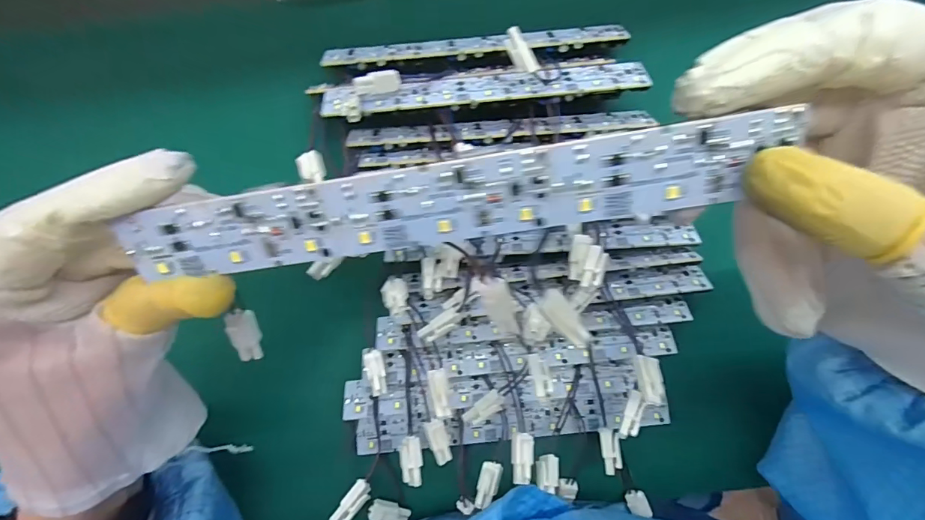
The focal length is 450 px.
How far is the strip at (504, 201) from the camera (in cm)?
12.7
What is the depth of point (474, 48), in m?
0.286
